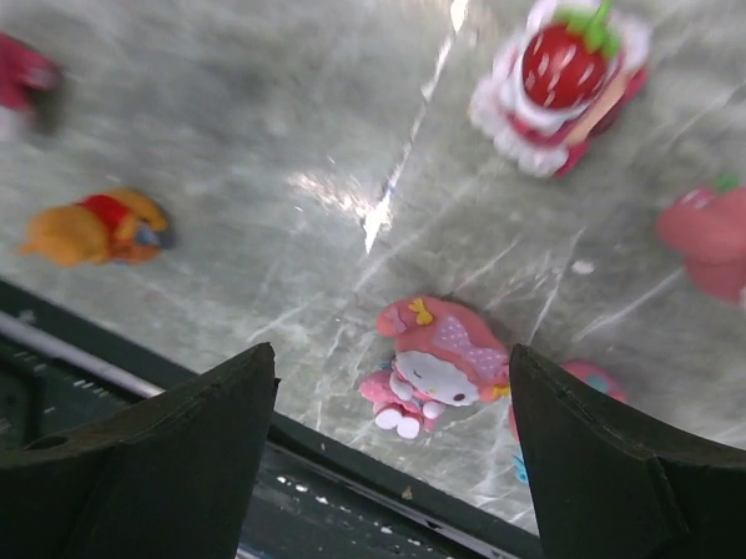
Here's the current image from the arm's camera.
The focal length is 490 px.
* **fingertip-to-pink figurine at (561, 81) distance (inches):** 3.5
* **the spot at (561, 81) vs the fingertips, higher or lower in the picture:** higher
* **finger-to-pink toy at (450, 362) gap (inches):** 1.5
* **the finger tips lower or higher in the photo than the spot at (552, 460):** higher
